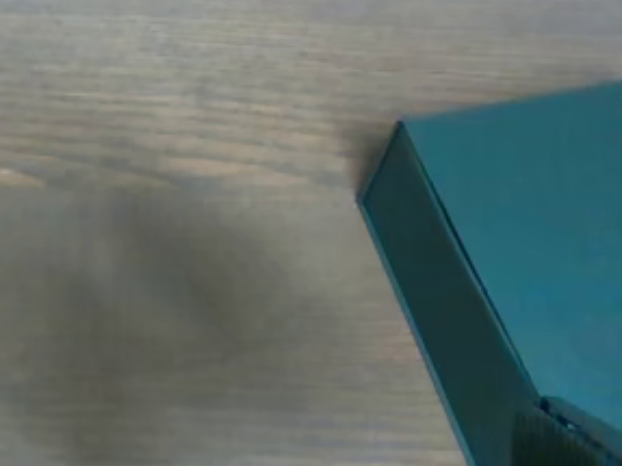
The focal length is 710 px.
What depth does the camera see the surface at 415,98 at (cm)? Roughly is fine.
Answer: 48
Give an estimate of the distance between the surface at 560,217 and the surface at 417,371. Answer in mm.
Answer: 105
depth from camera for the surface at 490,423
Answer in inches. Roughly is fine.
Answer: 13
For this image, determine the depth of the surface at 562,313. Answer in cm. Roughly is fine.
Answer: 32
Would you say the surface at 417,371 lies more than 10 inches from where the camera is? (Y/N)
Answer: Y
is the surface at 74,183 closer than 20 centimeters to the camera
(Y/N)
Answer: N
